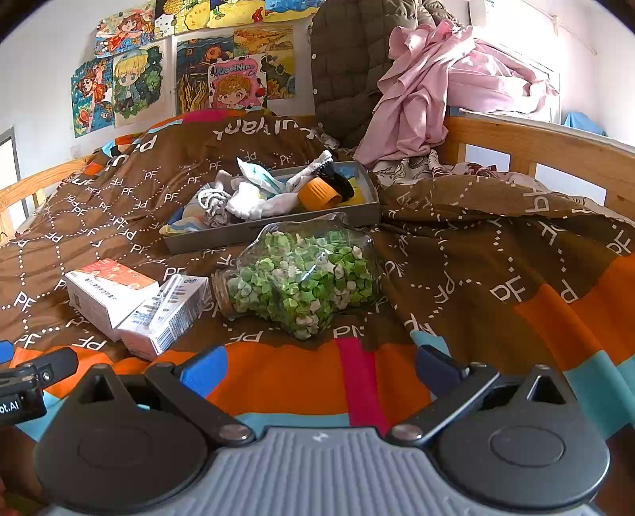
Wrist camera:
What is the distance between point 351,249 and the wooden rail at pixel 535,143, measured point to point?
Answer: 35.0 cm
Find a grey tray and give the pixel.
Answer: 264,231
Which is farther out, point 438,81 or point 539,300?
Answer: That's point 438,81.
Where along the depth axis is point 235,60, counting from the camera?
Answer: Roughly 98.3 cm from the viewpoint.
